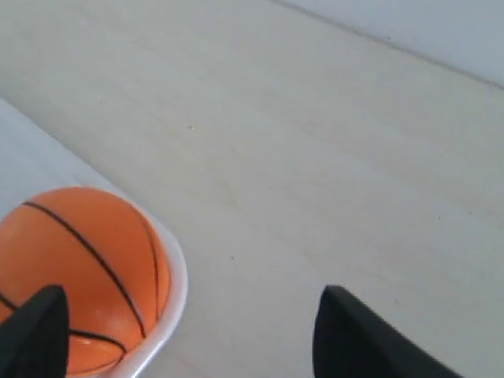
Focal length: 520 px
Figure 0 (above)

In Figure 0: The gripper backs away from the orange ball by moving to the right.
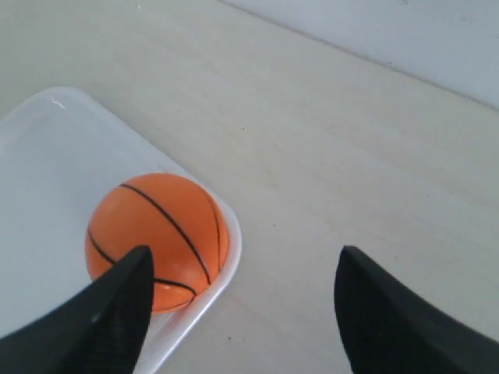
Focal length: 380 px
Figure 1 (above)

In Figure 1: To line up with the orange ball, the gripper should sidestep left.
